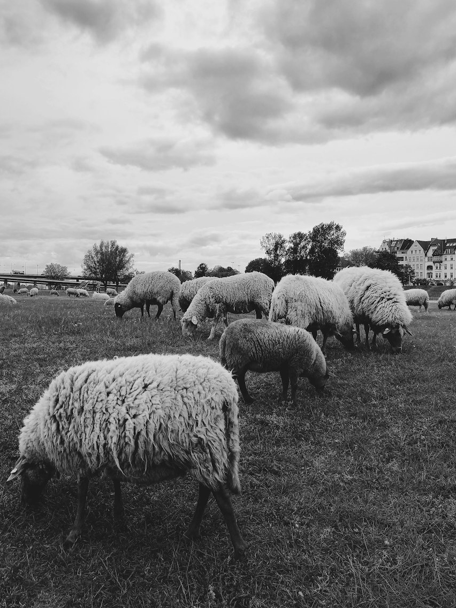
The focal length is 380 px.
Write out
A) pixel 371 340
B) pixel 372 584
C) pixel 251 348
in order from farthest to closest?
pixel 371 340
pixel 251 348
pixel 372 584

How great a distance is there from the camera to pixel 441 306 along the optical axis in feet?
110

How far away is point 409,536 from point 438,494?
982mm

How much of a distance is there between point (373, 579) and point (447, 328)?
14.7 metres

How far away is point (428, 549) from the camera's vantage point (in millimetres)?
3877

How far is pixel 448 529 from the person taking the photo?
4.19 metres

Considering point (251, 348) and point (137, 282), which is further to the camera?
point (137, 282)

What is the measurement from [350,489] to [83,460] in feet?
10.5

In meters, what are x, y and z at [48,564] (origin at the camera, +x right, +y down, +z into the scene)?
(-1.70, 2.47, 3.62)

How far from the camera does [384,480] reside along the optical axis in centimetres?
501

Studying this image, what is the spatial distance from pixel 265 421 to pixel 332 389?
2.08 meters

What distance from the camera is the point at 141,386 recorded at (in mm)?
3976

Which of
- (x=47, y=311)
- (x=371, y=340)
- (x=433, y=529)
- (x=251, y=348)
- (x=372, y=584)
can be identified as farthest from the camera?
(x=47, y=311)

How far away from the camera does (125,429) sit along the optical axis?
12.3 feet

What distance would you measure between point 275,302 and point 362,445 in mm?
5168

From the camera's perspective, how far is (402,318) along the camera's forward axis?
35.3ft

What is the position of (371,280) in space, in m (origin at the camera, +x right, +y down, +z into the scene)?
(4.40, -0.73, 11.82)

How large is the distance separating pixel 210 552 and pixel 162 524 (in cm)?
67

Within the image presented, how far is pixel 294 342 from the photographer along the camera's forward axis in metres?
7.42

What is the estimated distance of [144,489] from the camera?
4854 millimetres

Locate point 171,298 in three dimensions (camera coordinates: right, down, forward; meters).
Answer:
(-2.59, -0.25, 17.28)

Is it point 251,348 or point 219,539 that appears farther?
point 251,348

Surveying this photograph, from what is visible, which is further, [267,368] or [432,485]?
[267,368]
